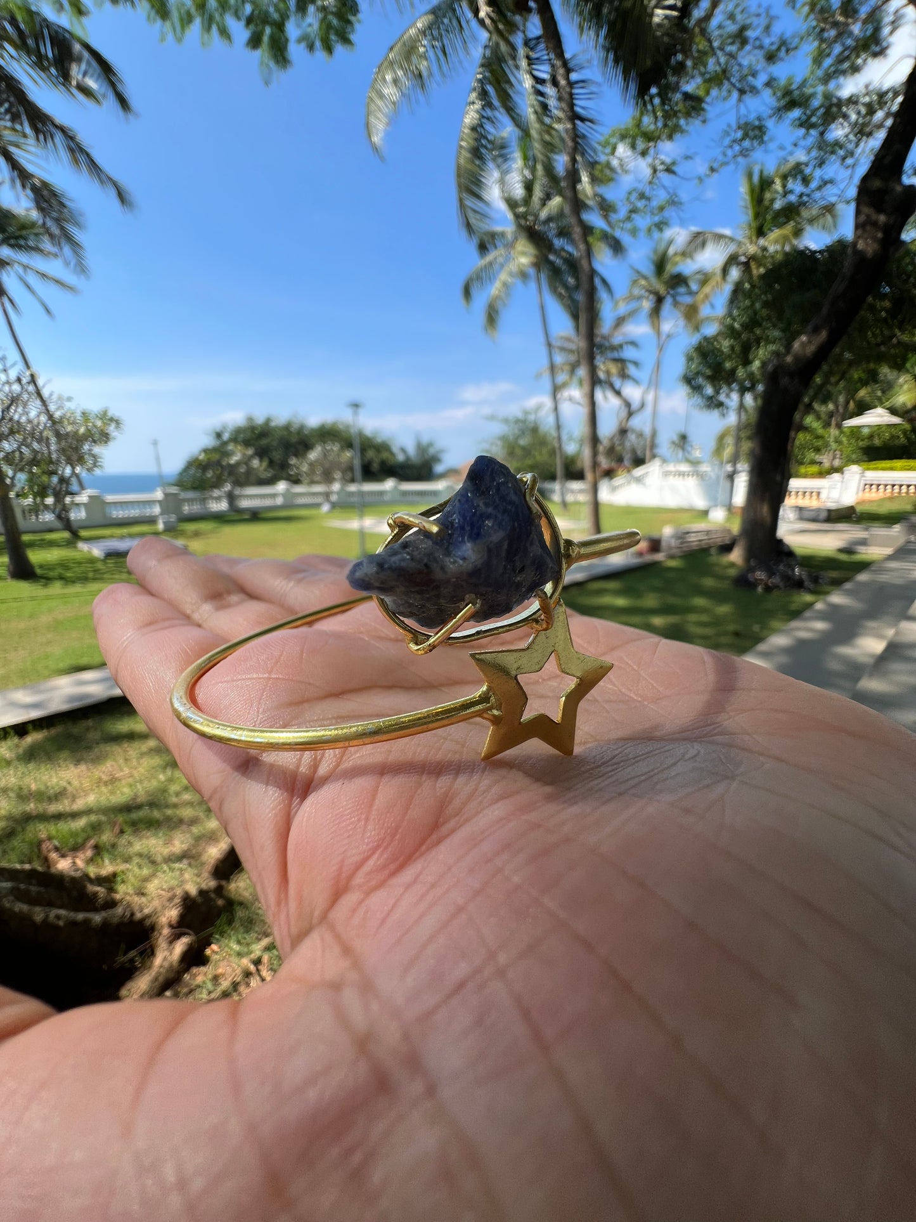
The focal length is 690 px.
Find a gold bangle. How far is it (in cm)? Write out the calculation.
Position in the image: (420, 640)
Edge pixels: (189, 728), (636, 541)
Size in pixels = √((636 - 189)² + (728 - 541)²) = 485 px
Real size ≈ 5.8 cm
Depth = focal length × real size / size in pixels = 690 × 5.8 / 485 = 8.3 cm
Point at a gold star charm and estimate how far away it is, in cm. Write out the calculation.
Position in the image: (516, 697)
Edge pixels: (487, 759), (565, 607)
Size in pixels = √((565 - 487)² + (759 - 607)²) = 171 px
Real size ≈ 2.1 cm
Depth = focal length × real size / size in pixels = 690 × 2.1 / 171 = 8.5 cm
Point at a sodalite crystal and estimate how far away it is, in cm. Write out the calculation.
Position in the image: (464, 555)
Edge pixels: (354, 589), (535, 519)
Size in pixels = √((535 - 354)² + (589 - 519)²) = 194 px
Real size ≈ 2.2 cm
Depth = focal length × real size / size in pixels = 690 × 2.2 / 194 = 7.8 cm
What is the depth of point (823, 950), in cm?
6.2
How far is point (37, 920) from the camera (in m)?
0.102
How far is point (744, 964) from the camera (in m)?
0.061
